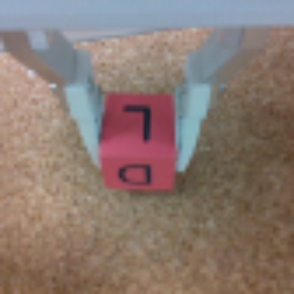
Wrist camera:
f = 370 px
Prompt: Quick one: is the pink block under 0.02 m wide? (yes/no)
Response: No.

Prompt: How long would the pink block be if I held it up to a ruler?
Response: 0.047 m.

